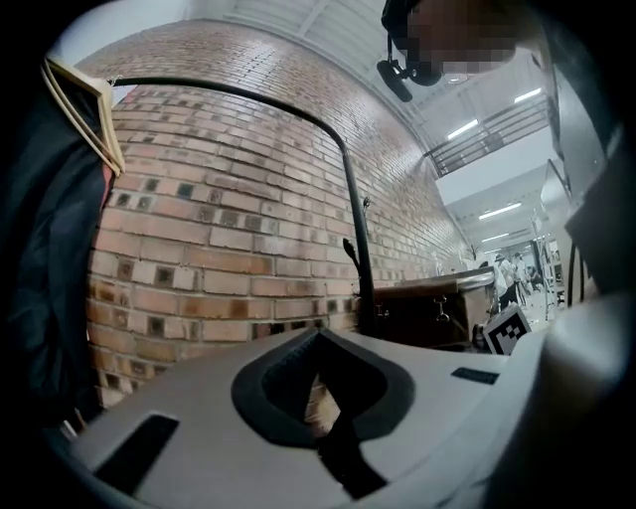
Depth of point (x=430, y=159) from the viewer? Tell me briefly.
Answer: Approximately 2913 mm.
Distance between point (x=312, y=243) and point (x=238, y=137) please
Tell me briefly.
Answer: I'd say 501 mm.
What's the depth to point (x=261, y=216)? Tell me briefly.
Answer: Estimated at 449 mm.
